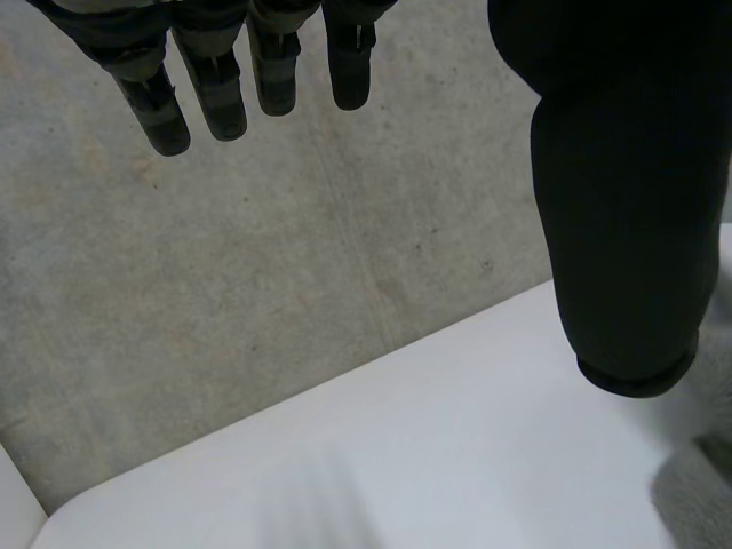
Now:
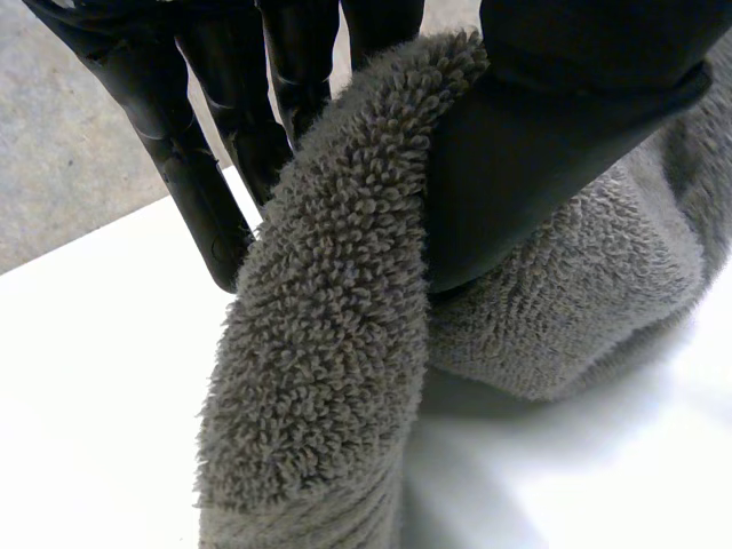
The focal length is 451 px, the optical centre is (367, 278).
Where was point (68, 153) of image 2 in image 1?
[253, 340]
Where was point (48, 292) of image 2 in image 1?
[223, 486]
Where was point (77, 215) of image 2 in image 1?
[250, 395]
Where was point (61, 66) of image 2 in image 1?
[263, 268]
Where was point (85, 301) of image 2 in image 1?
[259, 508]
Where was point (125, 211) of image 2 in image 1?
[291, 392]
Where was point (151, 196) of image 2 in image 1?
[316, 378]
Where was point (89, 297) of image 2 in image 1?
[263, 504]
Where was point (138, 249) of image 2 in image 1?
[308, 448]
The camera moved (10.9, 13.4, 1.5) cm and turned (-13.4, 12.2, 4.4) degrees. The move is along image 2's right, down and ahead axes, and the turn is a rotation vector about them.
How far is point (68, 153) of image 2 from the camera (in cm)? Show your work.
Match in image 1: (253, 340)
Lens distortion: small
Without the rotation = (253, 340) rotated by (13.4, -12.2, -4.4) degrees = (146, 248)
Disparity in y = 248 − 153 = 95 px
Pixels from centre = 248 − 278 = -30 px
Depth = (focal length × move down − pixels from centre × move ahead) / disparity = (451 × 13.4 − (-30) × 1.5) / 95 = (6043.4 − (-45)) / 95 = 6088.4 / 95 = 64.1 cm
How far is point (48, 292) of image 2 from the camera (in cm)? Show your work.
Match in image 1: (223, 486)
Lens distortion: small
Without the rotation = (223, 486) rotated by (13.4, -12.2, -4.4) degrees = (138, 395)
Disparity in y = 395 − 292 = 103 px
Pixels from centre = 395 − 278 = 117 px
Depth = (focal length × move down − pixels from centre × move ahead) / disparity = (451 × 13.4 − 117 × 1.5) / 103 = (6043.4 − 175.5) / 103 = 5867.9 / 103 = 57.0 cm
